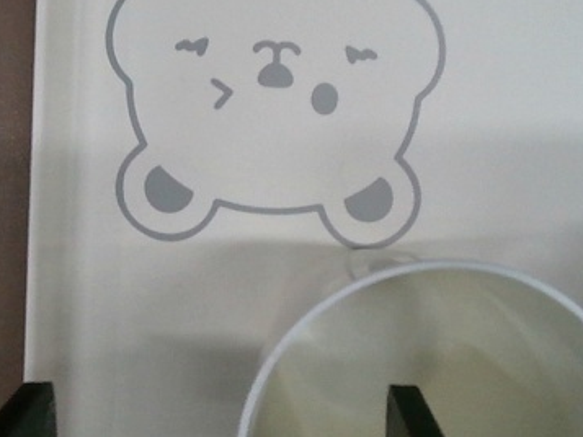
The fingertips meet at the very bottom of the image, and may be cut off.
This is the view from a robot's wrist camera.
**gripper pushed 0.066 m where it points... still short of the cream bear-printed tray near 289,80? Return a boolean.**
false

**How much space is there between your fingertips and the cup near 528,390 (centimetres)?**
roughly 7.9 cm

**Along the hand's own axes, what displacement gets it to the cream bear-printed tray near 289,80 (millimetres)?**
19 mm right, 92 mm up and 39 mm forward

